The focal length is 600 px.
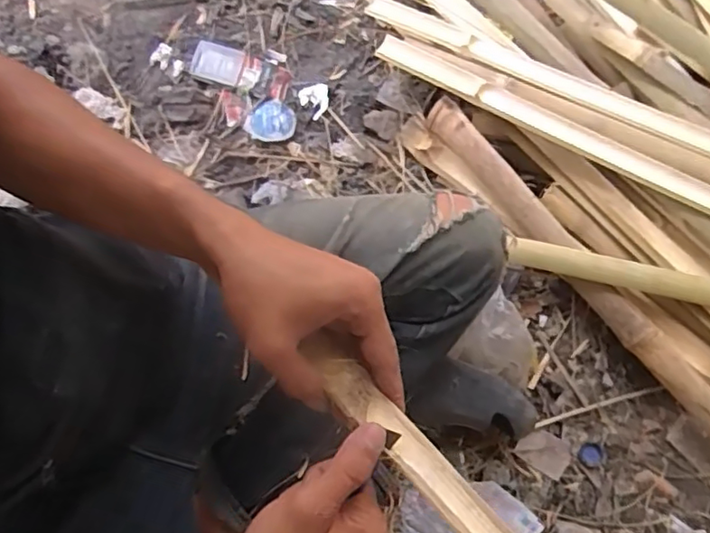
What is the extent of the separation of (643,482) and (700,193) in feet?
1.204

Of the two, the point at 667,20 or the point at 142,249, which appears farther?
the point at 667,20

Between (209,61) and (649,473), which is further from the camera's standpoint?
(209,61)

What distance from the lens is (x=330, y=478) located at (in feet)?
1.126

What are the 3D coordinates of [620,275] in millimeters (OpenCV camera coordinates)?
(326, 11, 720)

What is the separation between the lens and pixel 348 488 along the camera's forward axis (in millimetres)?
342

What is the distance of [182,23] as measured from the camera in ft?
2.998

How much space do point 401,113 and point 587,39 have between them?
280 mm

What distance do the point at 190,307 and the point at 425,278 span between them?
0.221m

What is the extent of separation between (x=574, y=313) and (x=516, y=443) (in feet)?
0.625

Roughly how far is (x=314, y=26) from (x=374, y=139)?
20.4 centimetres

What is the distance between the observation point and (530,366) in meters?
0.778

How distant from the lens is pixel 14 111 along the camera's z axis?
1.328ft

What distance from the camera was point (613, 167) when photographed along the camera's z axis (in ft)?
2.462

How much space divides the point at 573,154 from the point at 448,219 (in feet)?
0.939

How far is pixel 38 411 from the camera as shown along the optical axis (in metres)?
0.430

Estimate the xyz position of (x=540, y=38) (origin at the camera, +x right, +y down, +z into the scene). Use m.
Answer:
(0.263, -0.321, 0.849)

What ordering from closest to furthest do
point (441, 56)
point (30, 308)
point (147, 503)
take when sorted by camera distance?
point (30, 308) → point (147, 503) → point (441, 56)

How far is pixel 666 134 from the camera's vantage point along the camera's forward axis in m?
0.757

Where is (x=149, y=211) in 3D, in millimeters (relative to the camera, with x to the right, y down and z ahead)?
(-128, -34, 387)

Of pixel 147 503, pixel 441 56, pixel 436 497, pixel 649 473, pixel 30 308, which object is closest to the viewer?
pixel 436 497

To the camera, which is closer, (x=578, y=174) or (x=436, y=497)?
(x=436, y=497)

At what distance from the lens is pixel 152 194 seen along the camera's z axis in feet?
1.256
